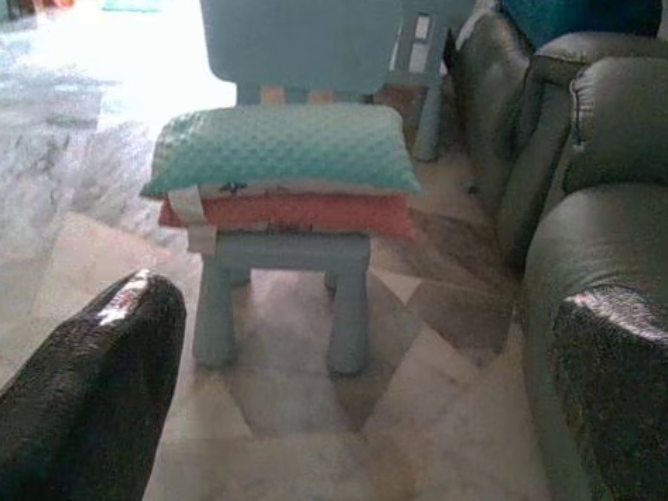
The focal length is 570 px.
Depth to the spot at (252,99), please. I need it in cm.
112.4
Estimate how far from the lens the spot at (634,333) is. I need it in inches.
3.1
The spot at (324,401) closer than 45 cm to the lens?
no
